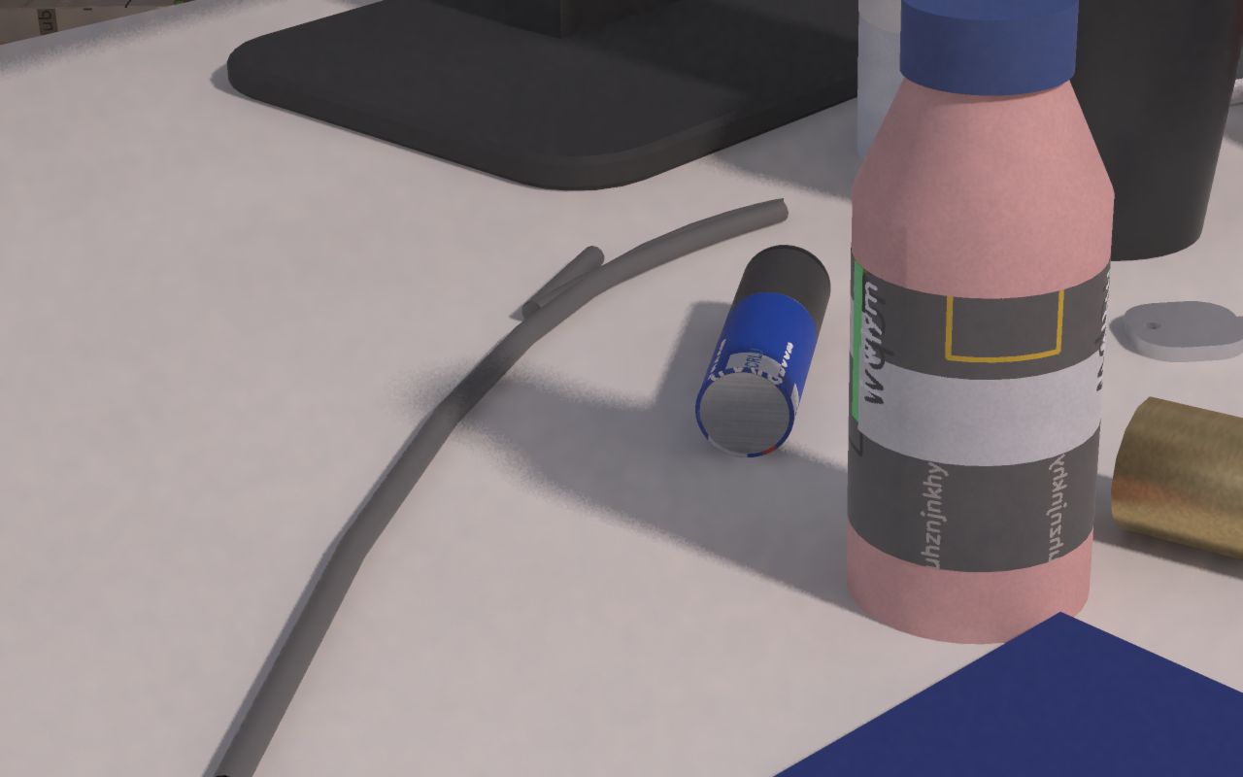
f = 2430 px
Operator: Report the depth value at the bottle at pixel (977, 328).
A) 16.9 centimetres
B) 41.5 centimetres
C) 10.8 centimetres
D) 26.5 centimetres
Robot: B
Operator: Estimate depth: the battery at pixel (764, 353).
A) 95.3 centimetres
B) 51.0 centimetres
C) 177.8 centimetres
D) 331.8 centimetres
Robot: B
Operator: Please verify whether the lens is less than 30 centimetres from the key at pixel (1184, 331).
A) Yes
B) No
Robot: B
